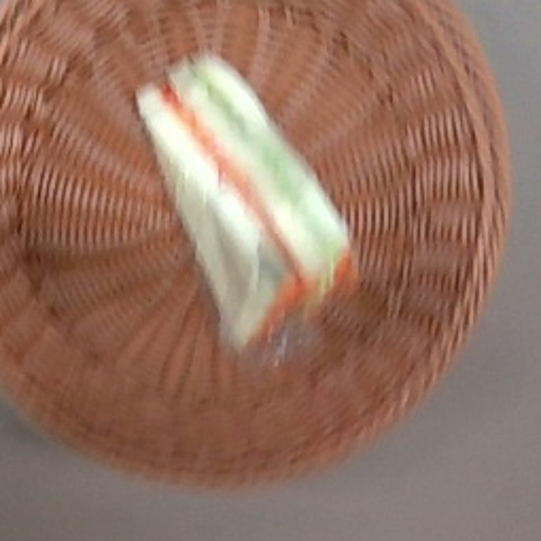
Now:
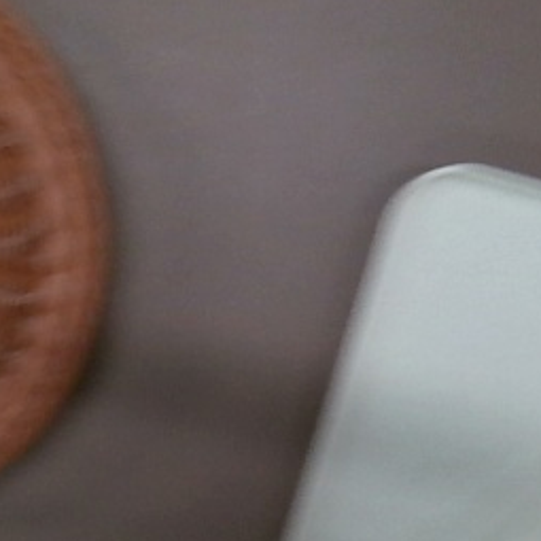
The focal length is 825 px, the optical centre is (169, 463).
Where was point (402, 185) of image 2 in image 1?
out of view
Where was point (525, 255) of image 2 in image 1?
out of view
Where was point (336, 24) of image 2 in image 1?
out of view
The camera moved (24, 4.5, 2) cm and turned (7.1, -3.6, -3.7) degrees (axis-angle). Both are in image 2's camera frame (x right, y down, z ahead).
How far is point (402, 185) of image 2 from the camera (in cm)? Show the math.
In image 1: out of view, so can't triangulate
Depth by eye ≈ 42.4 cm
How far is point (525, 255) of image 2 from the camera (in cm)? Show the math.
In image 1: out of view, so can't triangulate
Depth by eye ≈ 42.6 cm
